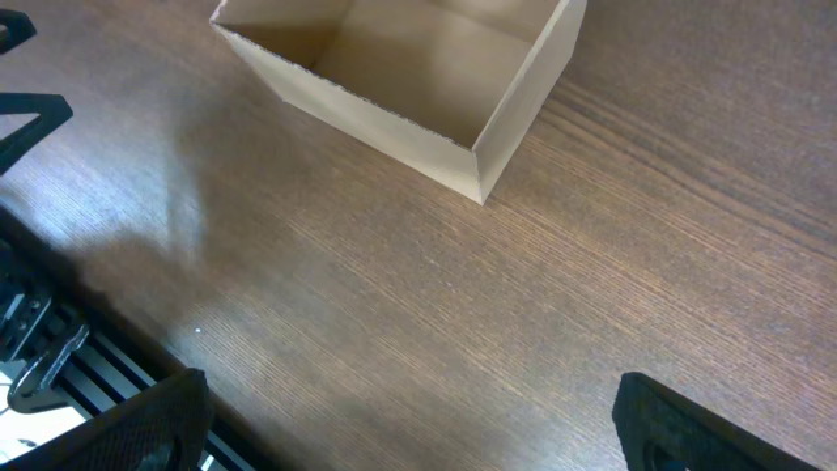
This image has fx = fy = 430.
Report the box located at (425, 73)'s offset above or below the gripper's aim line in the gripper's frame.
up by 4.7 cm
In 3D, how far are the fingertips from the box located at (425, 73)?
roughly 29.4 cm
